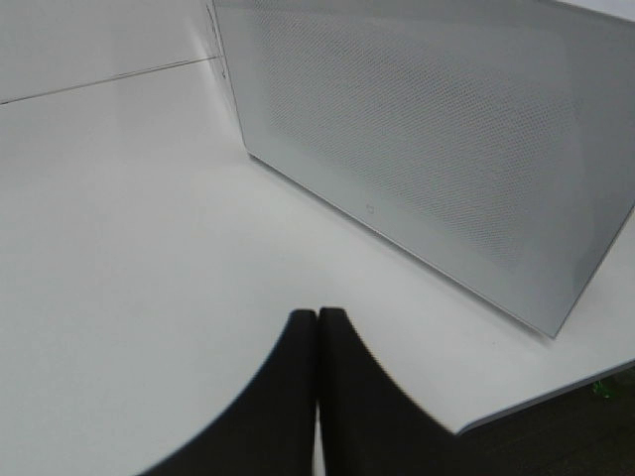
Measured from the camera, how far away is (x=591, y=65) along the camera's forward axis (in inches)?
8.62

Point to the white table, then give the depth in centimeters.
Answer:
(130, 248), 47.5 centimeters

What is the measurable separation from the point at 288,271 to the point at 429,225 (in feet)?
0.442

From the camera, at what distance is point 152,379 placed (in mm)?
381

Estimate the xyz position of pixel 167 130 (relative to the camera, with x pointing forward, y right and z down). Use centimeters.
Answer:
(60.3, -18.2, -10.5)

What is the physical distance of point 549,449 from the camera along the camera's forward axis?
39.94 inches

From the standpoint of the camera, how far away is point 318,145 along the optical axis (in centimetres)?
43.2

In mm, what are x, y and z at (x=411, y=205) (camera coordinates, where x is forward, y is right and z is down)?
(383, 75, -8)

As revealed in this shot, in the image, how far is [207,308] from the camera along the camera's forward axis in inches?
16.57

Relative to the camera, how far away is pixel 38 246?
487 millimetres

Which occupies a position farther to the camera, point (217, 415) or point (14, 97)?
point (14, 97)

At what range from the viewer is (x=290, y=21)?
364 millimetres

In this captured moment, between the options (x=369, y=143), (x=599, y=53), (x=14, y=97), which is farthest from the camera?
(x=14, y=97)

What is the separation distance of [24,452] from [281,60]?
1.142 ft

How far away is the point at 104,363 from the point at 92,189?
0.219m

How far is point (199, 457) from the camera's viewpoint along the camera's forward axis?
0.062 metres

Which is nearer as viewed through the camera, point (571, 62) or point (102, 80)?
point (571, 62)

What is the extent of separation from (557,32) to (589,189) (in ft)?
0.278
